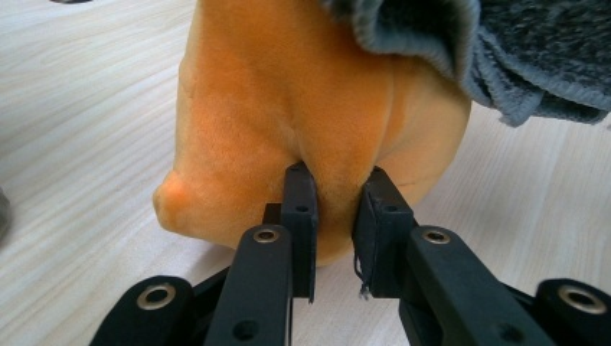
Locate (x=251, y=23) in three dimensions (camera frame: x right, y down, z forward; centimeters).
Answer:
(-1.7, -4.6, 9.5)

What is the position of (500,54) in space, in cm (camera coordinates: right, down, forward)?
(6.7, -4.1, 10.6)

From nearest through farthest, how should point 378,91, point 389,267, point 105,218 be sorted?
1. point 389,267
2. point 378,91
3. point 105,218

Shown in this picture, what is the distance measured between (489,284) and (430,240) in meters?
0.016

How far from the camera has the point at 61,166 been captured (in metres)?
0.169

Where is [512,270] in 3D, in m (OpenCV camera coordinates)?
(0.108, 0.051, 0.162)

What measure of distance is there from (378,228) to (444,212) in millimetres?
121

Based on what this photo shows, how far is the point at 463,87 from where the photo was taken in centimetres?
9.9

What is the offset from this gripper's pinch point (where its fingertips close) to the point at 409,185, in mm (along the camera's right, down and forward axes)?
(31, -3, 9)

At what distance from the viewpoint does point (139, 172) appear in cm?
17.3

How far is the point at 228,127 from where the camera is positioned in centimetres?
9.5

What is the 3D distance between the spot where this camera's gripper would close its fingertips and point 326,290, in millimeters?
56

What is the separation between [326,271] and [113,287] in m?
0.095

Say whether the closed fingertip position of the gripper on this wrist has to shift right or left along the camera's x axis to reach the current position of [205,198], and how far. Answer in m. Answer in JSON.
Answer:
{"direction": "left", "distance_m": 0.043}

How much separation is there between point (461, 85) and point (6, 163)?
221 mm

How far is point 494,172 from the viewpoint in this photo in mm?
204

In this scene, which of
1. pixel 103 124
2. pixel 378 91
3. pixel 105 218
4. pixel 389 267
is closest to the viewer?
pixel 389 267

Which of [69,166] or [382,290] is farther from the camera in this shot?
[69,166]

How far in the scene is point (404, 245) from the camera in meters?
0.078

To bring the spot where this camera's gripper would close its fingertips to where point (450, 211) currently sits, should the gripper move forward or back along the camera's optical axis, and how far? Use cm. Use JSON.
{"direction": "forward", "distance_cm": 6.7}

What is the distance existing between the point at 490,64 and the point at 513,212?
11.5 cm

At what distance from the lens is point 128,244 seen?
5.81 inches

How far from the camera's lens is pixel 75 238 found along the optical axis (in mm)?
146

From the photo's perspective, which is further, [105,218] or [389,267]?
[105,218]

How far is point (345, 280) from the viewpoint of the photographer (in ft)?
0.488

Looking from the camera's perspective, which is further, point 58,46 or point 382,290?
point 58,46

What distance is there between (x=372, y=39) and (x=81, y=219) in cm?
15.7
